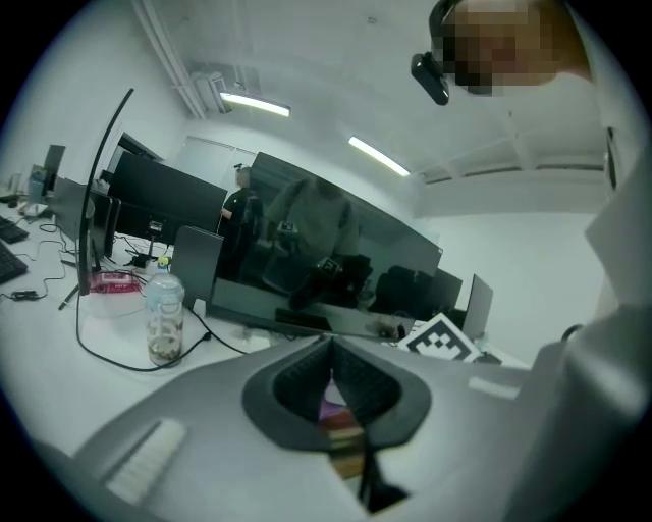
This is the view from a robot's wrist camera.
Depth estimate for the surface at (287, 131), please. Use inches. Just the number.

97.1

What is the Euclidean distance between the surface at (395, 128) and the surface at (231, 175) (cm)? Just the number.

311.5

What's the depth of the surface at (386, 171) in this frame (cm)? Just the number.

316.8

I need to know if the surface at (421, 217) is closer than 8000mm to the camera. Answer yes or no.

yes

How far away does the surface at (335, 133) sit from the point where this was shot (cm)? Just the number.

271.7

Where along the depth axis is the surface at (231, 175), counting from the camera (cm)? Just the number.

232.8

